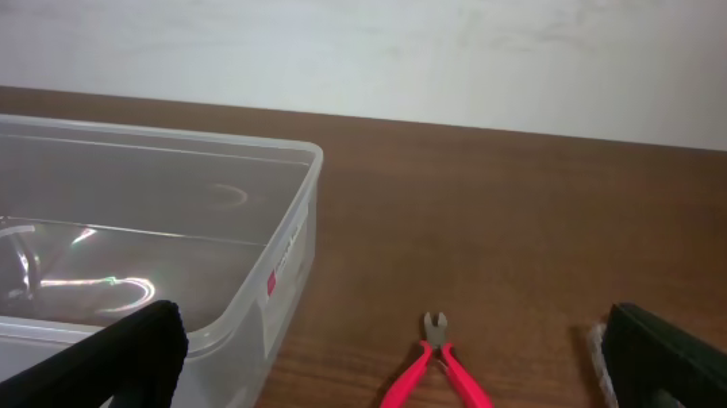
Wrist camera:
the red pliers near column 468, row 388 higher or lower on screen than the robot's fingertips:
lower
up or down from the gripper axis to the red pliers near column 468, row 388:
down
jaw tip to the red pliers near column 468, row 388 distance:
19.4 centimeters
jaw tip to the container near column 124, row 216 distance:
37.0 centimeters
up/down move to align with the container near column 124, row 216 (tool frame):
down by 13.0 centimeters
